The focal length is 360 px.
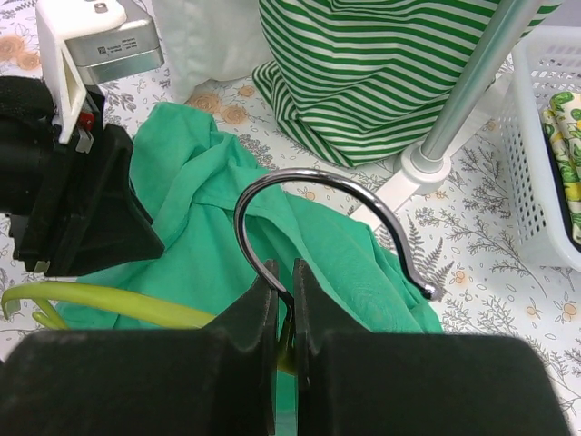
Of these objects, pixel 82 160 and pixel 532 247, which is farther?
pixel 532 247

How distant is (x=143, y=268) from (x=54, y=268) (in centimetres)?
11.3

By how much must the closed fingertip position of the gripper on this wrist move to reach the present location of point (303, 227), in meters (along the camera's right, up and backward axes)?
(0.013, 0.014, -0.173)

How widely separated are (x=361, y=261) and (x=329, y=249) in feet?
0.095

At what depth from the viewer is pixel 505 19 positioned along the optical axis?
9.22 inches

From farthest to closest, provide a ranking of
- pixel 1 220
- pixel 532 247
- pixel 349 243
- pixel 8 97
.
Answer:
pixel 1 220 > pixel 532 247 > pixel 349 243 > pixel 8 97

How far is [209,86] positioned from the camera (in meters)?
0.453

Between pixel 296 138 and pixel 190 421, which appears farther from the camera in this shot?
pixel 296 138

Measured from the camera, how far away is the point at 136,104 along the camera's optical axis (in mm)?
440

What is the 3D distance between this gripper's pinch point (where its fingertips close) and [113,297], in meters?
0.083

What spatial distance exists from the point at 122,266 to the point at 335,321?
273 mm

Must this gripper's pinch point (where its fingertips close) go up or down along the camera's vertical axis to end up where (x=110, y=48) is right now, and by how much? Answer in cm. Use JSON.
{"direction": "up", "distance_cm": 10.2}

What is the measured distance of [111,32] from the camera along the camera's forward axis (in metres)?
0.164

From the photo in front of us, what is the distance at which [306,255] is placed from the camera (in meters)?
0.281

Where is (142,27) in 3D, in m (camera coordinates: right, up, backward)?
(-0.072, 0.094, -0.171)

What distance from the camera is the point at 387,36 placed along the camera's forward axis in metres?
0.324

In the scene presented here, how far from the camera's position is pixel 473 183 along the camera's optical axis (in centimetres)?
41.7

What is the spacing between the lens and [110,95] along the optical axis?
1.458ft

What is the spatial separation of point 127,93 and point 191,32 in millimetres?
140

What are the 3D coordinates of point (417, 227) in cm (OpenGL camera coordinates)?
(14.0, -0.6, -39.5)

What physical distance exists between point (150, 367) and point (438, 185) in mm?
410

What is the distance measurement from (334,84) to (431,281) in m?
0.224

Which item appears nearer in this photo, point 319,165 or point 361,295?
point 361,295

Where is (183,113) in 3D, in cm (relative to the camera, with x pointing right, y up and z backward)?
(-11.3, 11.5, -37.6)

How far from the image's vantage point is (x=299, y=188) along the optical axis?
406mm

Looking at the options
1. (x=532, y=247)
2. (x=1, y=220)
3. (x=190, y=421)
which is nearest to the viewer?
(x=190, y=421)

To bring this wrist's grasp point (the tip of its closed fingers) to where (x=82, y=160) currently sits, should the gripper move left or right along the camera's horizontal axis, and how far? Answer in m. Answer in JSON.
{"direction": "left", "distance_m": 0.114}
